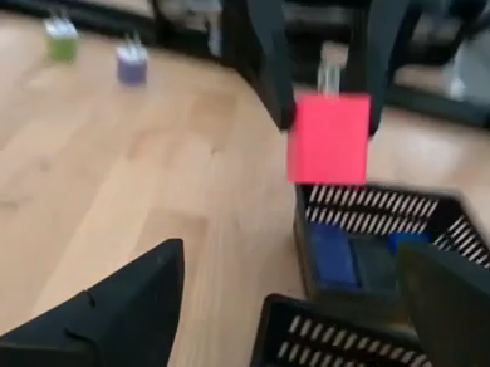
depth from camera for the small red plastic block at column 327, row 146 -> 0.181 m
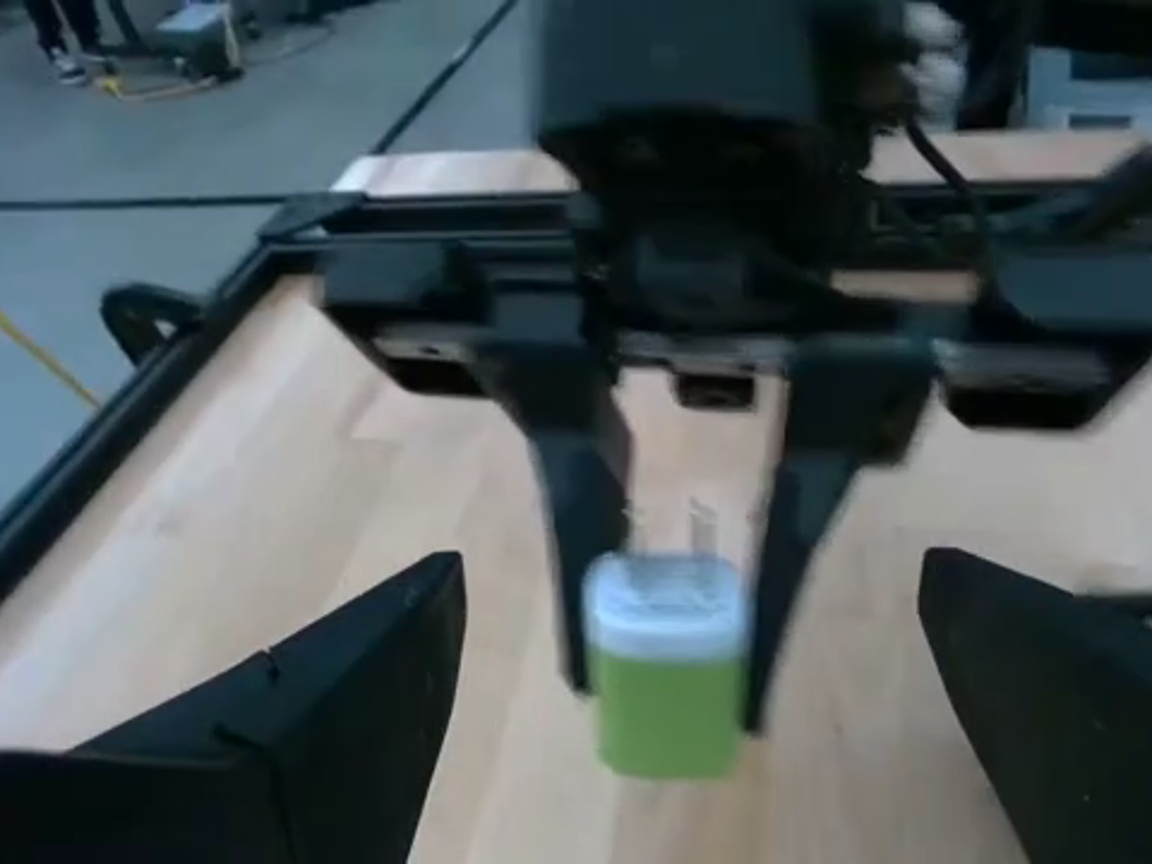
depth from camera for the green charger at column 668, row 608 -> 0.145 m
